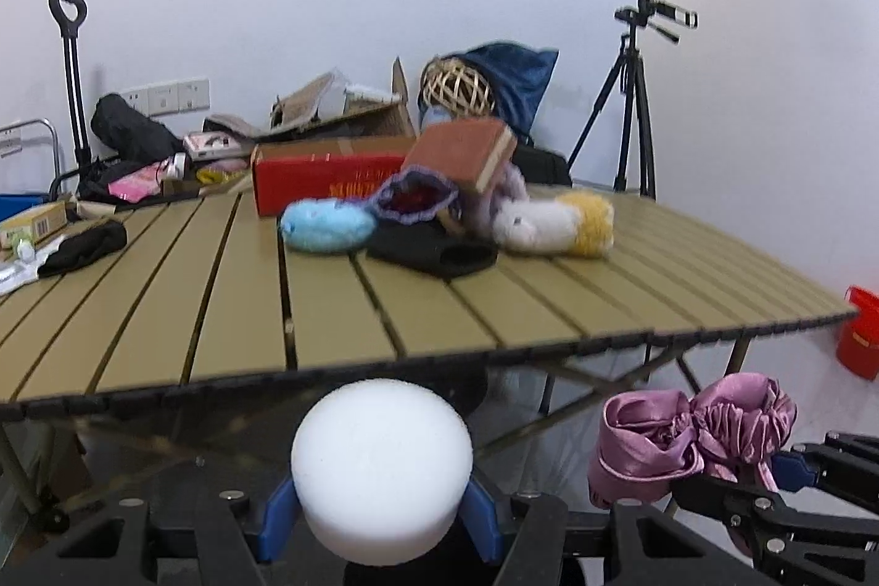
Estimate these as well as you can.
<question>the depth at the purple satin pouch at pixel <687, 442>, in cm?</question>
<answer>15.6 cm</answer>
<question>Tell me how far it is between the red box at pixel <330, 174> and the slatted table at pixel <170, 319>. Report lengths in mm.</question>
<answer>303 mm</answer>
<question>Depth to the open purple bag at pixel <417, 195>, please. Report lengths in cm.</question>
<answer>40.6 cm</answer>
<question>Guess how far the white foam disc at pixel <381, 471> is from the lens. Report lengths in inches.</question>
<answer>5.0 in</answer>
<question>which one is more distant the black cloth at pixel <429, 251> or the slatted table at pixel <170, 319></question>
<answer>The black cloth</answer>
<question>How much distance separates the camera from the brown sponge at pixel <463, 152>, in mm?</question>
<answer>383 mm</answer>
